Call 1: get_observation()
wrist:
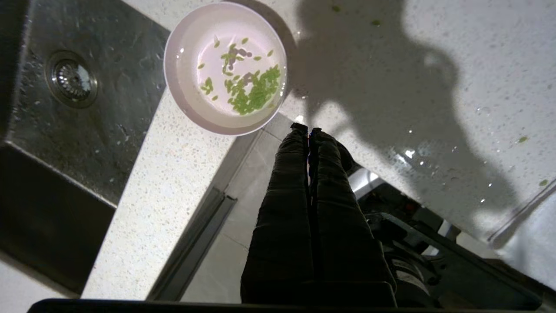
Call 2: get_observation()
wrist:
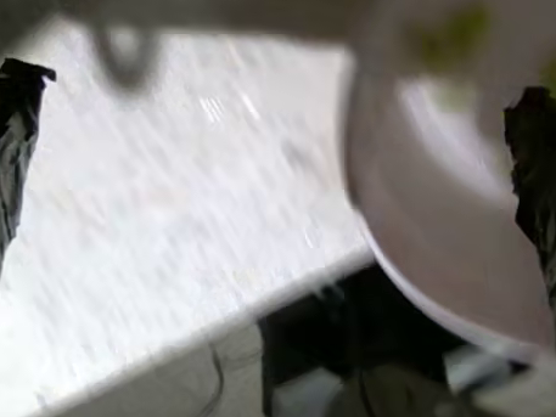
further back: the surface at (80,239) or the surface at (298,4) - the surface at (80,239)
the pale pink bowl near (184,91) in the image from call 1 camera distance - 292mm
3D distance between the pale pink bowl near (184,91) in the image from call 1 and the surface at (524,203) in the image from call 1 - 374mm
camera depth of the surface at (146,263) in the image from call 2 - 215mm
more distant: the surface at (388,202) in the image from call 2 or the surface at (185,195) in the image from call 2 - the surface at (185,195) in the image from call 2
